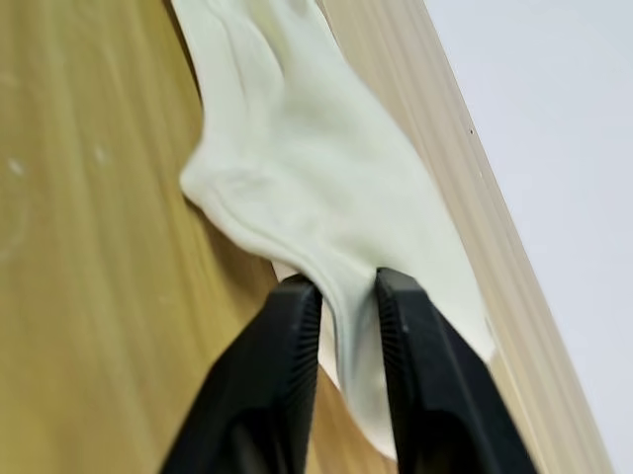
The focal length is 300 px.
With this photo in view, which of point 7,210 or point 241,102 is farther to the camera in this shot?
point 241,102

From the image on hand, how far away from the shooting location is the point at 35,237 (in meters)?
0.085

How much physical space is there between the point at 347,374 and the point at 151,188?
0.093 m

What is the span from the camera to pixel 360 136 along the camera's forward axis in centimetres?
13.2

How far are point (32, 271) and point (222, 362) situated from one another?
6.6 centimetres

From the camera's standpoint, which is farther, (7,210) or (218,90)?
(218,90)

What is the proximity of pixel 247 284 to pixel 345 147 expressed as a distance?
0.233ft

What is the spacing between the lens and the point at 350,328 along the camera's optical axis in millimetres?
83

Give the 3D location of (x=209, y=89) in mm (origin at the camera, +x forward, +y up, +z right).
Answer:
(129, 71, -48)

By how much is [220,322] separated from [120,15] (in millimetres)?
127

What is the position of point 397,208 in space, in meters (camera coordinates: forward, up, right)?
(0.121, 0.018, 0.030)

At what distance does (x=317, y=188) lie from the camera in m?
0.115

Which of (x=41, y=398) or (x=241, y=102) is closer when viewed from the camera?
(x=41, y=398)

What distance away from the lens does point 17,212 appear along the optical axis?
84 millimetres

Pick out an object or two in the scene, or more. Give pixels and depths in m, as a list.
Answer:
- T-shirt (306, 168): 0.120 m

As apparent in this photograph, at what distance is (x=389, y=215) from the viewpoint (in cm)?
11.8

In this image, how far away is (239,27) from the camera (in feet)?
0.458

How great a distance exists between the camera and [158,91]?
0.395ft
